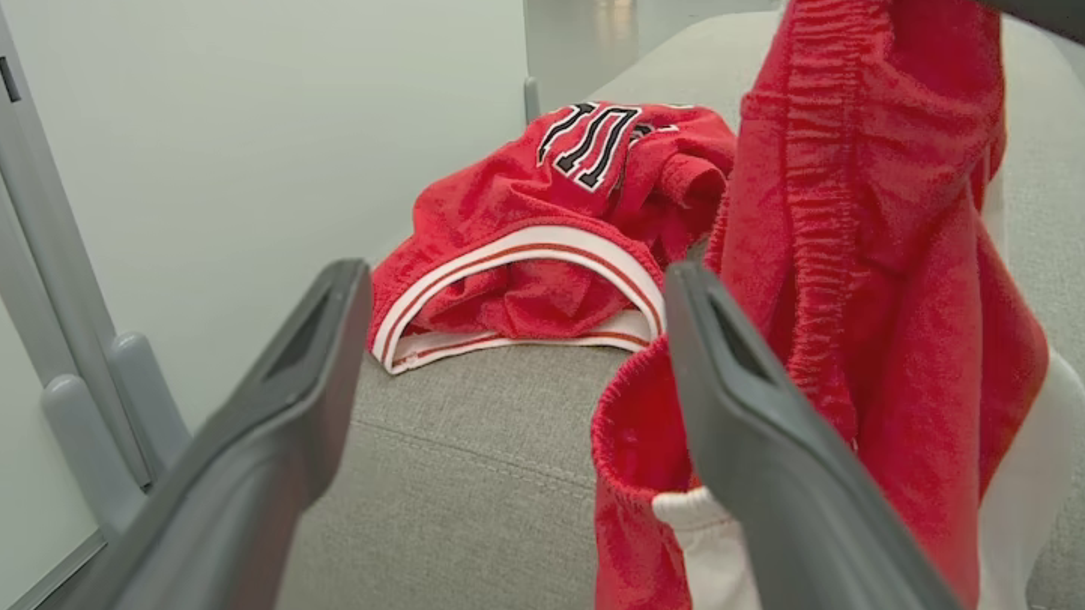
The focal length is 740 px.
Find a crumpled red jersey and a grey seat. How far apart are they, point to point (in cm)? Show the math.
Crumpled red jersey: at (525, 254), depth ≈ 38.8 cm
Grey seat: at (496, 511), depth ≈ 35.4 cm
Offset in the image plane ≈ 12.4 cm
Depth offset = 38.8 − 35.4 = 3.4 cm
Total distance = √(offset in the image plane² + depth offset²) = √(12.4² + 3.4²) = 12.9 cm
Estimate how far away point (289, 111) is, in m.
0.839
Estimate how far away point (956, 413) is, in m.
0.196
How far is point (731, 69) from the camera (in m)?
0.813
